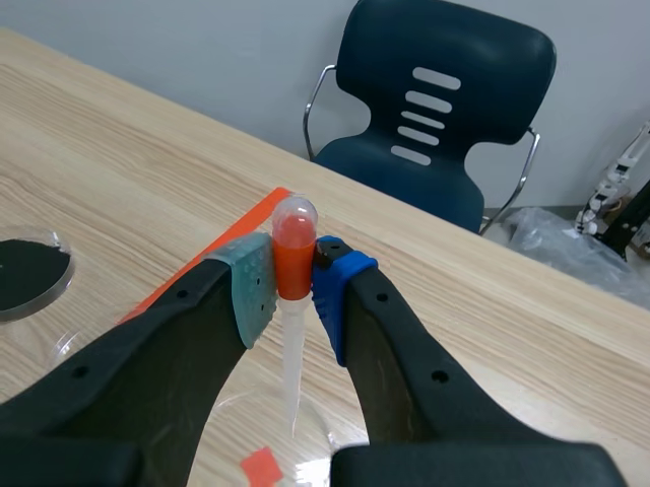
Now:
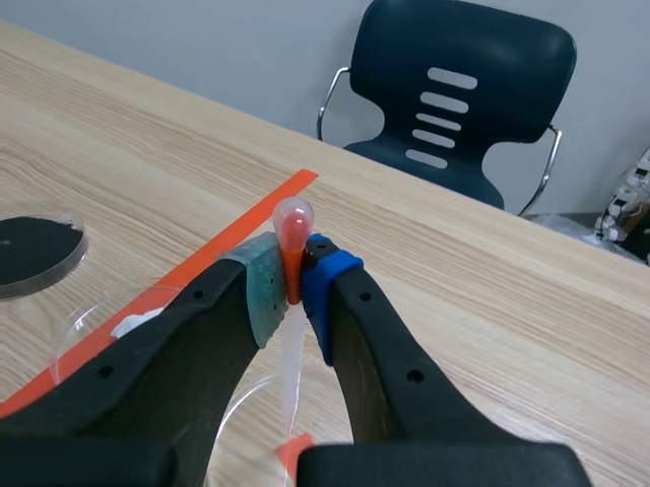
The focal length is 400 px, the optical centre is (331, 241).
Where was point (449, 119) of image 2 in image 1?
[433, 118]
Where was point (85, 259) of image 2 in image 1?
[72, 282]
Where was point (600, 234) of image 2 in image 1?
[580, 228]
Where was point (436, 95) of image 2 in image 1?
[420, 94]
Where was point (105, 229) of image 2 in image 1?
[90, 252]
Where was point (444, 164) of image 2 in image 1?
[427, 161]
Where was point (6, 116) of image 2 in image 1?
out of view
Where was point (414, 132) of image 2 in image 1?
[400, 129]
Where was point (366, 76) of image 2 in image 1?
[352, 74]
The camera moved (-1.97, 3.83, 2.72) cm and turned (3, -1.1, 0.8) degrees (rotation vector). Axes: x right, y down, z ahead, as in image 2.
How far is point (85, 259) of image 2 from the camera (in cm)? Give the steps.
In image 1: (72, 282)
Lens distortion: small
With the camera's turn undone = (72, 282) rotated by (-3, 1.1, -0.8) degrees = (82, 306)
Disparity in y = 306 - 259 = 47 px
Pixels from centre = 306 - 241 = 65 px
Depth = (focal length × move down - pixels from centre × move ahead) / disparity = (400 × 3.83 - 65 × 2.72) / 47 = (1532 - 176.8) / 47 = 1355.2 / 47 = 28.8 cm
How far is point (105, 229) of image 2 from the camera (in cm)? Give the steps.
In image 1: (90, 252)
Lens distortion: small
With the camera's turn undone = (90, 252) rotated by (-3, 1.1, -0.8) degrees = (100, 276)
Disparity in y = 276 - 229 = 47 px
Pixels from centre = 276 - 241 = 35 px
Depth = (focal length × move down - pixels from centre × move ahead) / disparity = (400 × 3.83 - 35 × 2.72) / 47 = (1532 - 95.2) / 47 = 1436.8 / 47 = 30.6 cm
